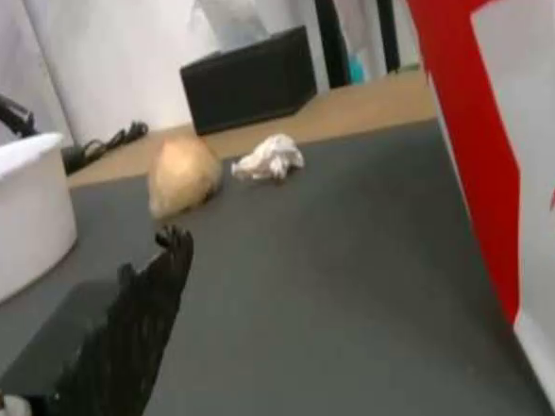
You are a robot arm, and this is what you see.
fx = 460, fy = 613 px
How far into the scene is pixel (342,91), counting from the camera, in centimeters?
About 81.4 centimeters
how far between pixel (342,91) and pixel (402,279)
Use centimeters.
About 54.1 centimeters
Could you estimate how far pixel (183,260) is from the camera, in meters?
About 0.124 meters
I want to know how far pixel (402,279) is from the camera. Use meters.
About 0.309 meters
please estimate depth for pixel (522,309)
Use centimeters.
About 18.5 centimeters
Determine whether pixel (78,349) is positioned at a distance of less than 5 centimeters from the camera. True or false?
False
